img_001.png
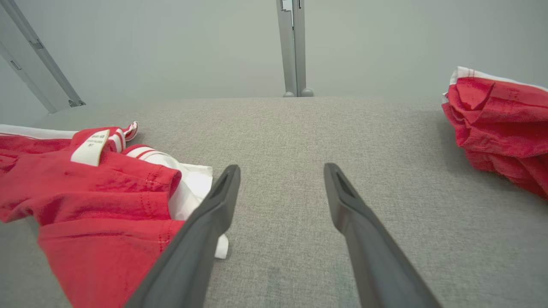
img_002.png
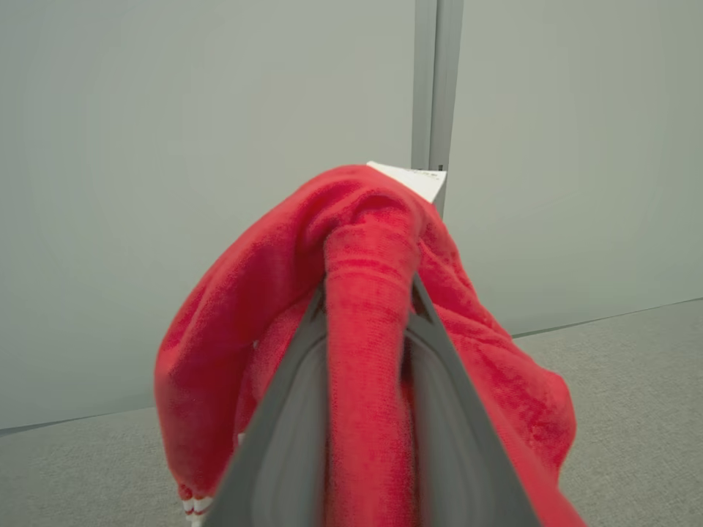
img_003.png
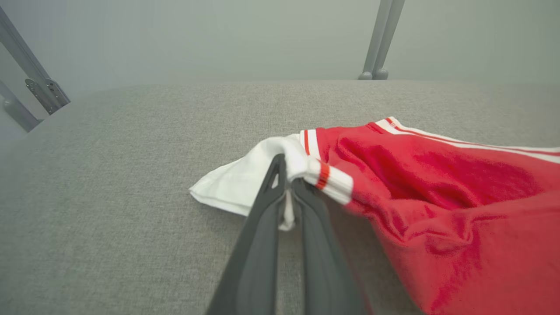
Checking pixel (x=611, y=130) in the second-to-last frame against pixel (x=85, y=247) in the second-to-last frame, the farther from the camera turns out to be pixel (x=611, y=130) in the second-to-last frame.
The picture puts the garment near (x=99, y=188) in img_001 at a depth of 0.16 m.
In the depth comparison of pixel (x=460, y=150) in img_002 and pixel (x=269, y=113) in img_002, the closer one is pixel (x=269, y=113) in img_002.
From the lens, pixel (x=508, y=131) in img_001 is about 0.16 m away.
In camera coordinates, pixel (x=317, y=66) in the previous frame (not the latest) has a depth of 0.45 m.
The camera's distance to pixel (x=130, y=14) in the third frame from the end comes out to 0.62 m.
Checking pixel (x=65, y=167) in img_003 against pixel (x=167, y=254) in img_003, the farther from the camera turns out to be pixel (x=65, y=167) in img_003.
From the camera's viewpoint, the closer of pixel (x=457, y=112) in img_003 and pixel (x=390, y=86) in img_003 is pixel (x=457, y=112) in img_003.
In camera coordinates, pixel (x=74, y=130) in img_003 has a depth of 0.25 m.
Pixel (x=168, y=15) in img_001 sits 0.60 m from the camera.
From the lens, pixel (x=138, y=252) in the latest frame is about 0.15 m away.
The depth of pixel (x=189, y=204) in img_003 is 0.17 m.
